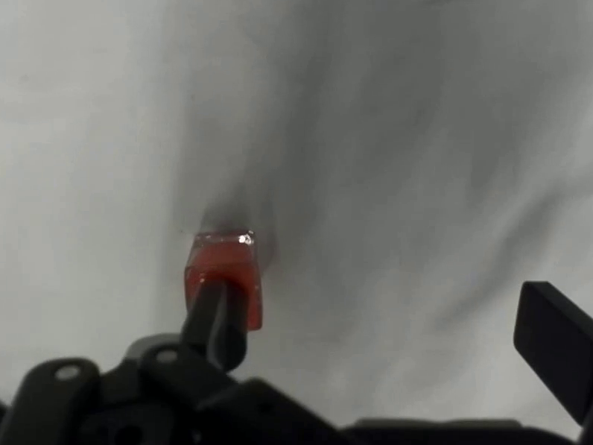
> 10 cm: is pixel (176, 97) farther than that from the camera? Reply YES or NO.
YES.
